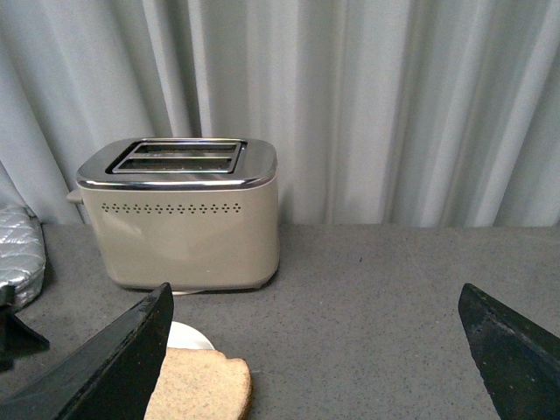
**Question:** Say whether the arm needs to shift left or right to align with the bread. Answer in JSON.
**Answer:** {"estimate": "left"}

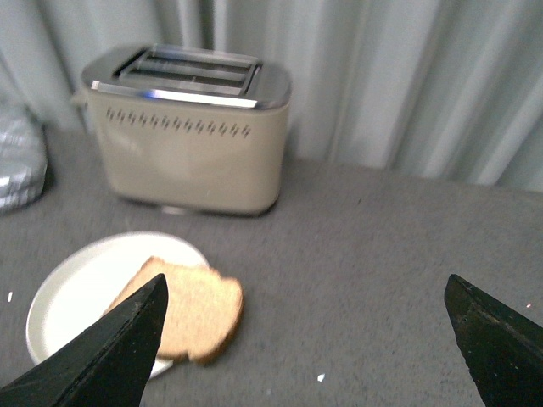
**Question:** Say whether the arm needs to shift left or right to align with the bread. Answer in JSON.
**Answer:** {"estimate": "left"}

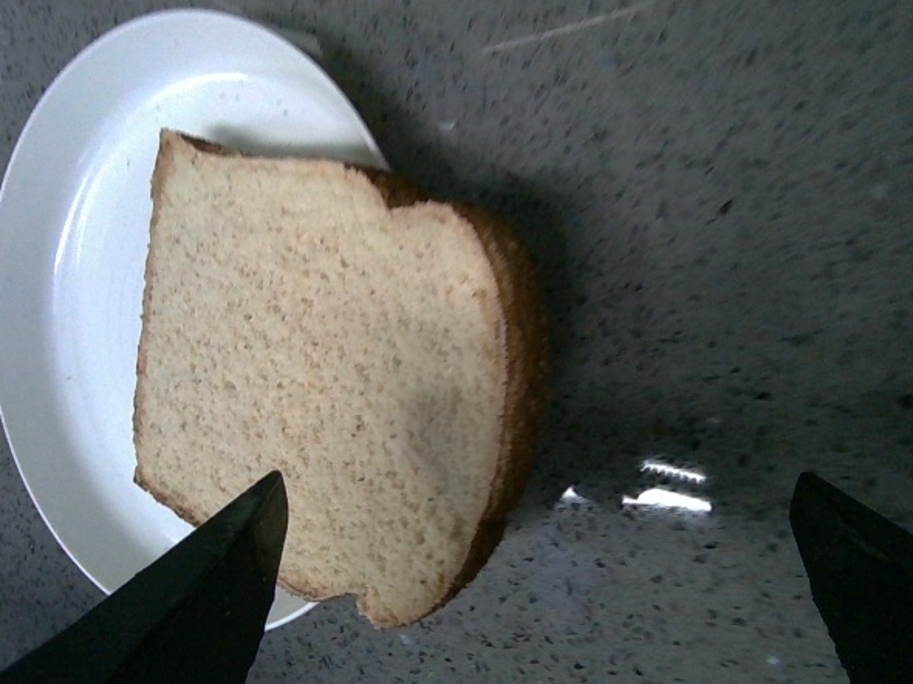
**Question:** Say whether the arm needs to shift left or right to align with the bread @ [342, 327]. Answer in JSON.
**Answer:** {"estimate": "left"}

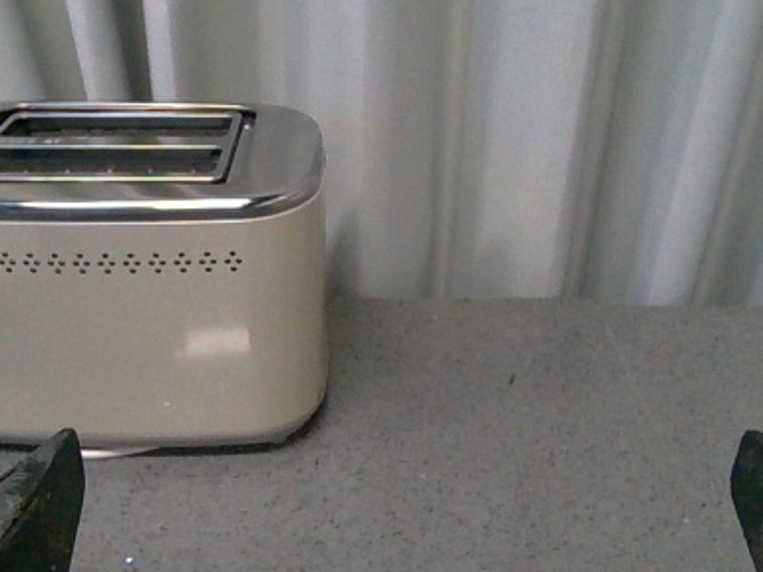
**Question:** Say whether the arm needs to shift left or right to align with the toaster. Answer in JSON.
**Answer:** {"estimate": "left"}

